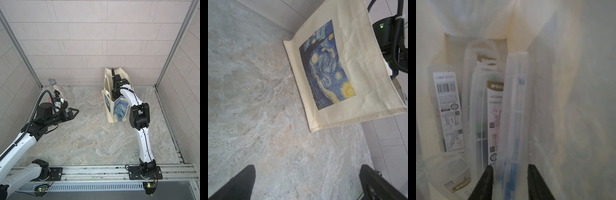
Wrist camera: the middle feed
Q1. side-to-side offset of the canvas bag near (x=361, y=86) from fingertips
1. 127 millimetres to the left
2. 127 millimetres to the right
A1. 2

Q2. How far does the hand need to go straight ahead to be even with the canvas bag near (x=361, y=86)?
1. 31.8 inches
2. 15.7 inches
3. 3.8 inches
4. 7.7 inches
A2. 4

